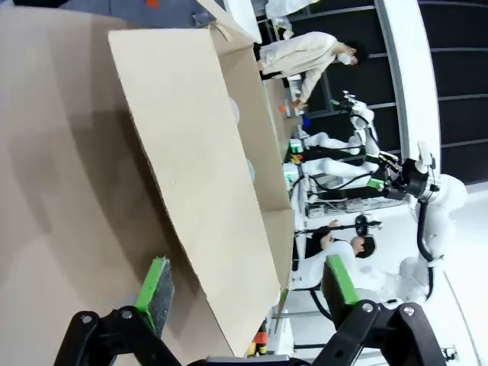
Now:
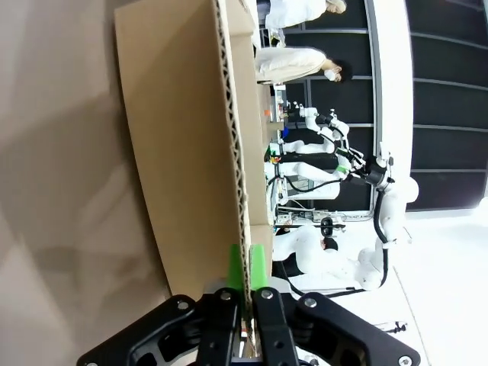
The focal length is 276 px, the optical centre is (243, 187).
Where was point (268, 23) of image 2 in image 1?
[269, 13]
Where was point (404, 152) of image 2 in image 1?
[432, 129]
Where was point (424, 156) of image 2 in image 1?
[452, 129]
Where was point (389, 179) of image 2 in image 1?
[432, 187]
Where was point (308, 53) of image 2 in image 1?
[316, 39]
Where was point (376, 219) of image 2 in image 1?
[419, 236]
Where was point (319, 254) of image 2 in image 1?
[354, 273]
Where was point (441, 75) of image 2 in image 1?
[456, 41]
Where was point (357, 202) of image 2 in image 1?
hidden
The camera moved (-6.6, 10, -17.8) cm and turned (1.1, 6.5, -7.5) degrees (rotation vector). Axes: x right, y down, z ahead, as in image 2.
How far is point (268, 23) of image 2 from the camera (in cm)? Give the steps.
Match in image 1: (269, 13)
Lens distortion: too large to triangulate
Depth by eye ≈ 261.4 cm
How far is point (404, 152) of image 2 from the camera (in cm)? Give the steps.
Match in image 1: (432, 129)
Lens distortion: too large to triangulate
Depth by eye ≈ 433.2 cm
